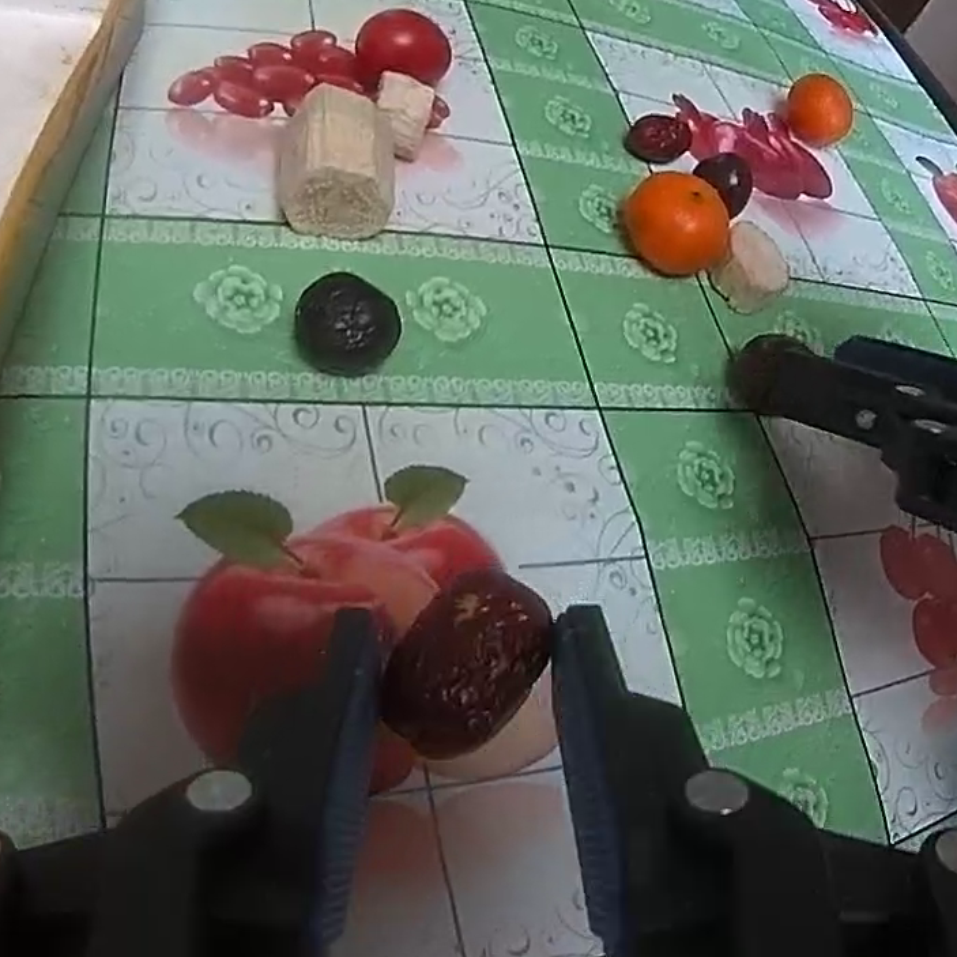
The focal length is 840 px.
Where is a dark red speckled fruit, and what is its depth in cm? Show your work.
Pixel: (470, 684)
Endpoints: (405, 740), (529, 588)
Apparent size = √((529 - 405)² + (740 - 588)²) = 196 px
True size ≈ 2.9 cm
Depth = focal length · true size / apparent size = 840 · 2.9 / 196 = 12.4 cm
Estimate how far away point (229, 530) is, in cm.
17.7
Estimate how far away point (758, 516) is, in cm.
22.9
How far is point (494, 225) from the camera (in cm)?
25.7
